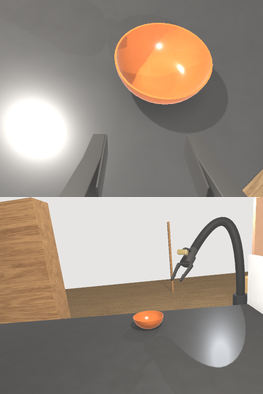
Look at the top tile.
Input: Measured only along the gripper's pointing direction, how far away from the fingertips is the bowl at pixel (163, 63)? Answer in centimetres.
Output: 30.6 centimetres
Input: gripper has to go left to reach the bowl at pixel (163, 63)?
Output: no
